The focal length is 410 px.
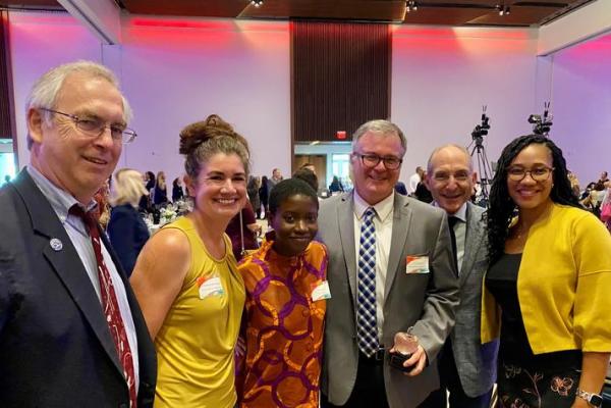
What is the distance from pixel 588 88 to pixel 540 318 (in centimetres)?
1537

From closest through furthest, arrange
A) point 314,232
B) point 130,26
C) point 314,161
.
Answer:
point 314,232 → point 130,26 → point 314,161

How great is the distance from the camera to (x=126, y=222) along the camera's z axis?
11.4 ft

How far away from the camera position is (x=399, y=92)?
1292 centimetres

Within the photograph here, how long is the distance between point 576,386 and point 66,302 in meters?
1.72

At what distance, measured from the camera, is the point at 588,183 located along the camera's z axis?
13.9 metres

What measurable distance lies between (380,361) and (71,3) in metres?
9.50

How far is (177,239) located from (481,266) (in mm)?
1322

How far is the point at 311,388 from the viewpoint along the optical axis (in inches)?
62.2

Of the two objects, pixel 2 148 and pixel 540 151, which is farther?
pixel 2 148

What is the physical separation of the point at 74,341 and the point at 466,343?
1.60 m

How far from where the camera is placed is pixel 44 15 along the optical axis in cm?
1127

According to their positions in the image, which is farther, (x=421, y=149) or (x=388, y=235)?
(x=421, y=149)

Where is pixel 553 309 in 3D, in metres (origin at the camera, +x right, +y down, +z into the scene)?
(0.94, 0.40, 1.57)

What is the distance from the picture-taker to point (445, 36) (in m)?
12.9

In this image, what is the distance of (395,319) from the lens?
5.36 ft

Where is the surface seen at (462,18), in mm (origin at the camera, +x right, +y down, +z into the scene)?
(4586, -5387, 12031)

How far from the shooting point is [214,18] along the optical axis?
11906mm

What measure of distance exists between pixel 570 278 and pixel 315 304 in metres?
0.98

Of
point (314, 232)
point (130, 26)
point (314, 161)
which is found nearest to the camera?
point (314, 232)

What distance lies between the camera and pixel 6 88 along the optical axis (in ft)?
37.0

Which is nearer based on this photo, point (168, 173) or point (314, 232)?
point (314, 232)

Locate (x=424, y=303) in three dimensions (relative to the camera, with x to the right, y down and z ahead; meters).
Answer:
(0.49, 0.41, 1.71)
